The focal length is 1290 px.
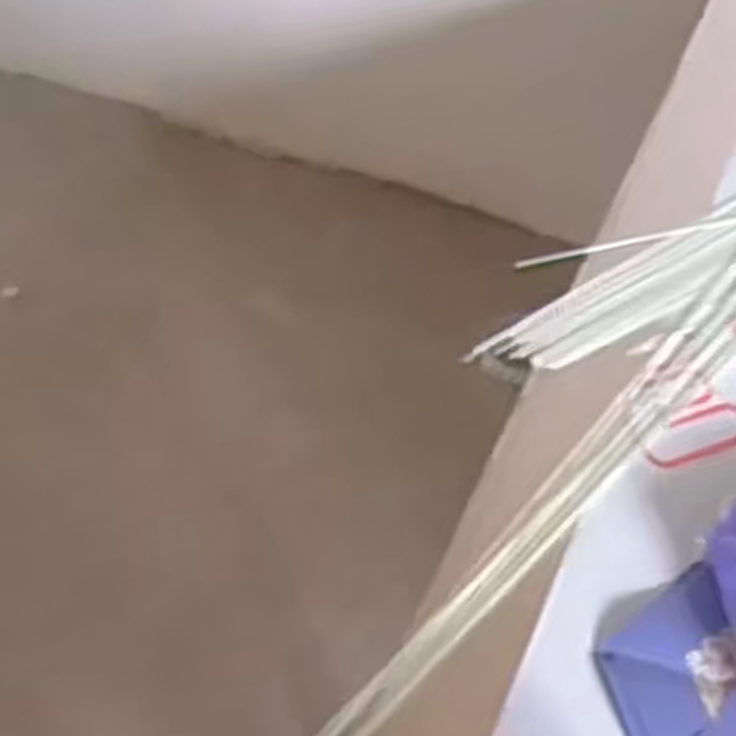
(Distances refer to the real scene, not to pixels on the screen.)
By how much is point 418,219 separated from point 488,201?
9.7 centimetres

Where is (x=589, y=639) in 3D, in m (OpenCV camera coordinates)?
(0.119, 0.144, 0.704)

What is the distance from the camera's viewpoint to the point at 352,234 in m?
1.544

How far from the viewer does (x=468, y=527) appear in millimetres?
763

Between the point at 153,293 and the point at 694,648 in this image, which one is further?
the point at 153,293

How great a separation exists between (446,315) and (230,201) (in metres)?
0.345

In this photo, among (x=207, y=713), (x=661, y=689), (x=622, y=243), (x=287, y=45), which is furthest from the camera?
(x=287, y=45)

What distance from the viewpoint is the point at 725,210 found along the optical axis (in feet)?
2.945

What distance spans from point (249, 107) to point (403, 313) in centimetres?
34.3

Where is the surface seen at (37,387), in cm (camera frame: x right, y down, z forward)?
(-37.6, 2.0, 149.9)

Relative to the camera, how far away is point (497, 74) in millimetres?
1315

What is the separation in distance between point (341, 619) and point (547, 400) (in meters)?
0.435

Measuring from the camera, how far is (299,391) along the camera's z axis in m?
1.408

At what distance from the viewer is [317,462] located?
131.4 cm

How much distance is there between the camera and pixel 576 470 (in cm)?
77.7

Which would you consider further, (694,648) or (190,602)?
(190,602)

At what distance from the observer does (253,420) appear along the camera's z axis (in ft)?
4.638

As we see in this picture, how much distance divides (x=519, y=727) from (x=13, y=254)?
1.083 metres

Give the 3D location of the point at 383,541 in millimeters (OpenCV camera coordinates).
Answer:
(15, 160, 1221)

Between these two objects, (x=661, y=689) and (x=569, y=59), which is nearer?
(x=661, y=689)

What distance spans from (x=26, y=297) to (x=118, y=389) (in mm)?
163

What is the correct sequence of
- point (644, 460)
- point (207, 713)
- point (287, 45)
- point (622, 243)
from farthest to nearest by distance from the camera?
1. point (287, 45)
2. point (207, 713)
3. point (622, 243)
4. point (644, 460)

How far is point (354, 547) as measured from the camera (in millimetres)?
1224
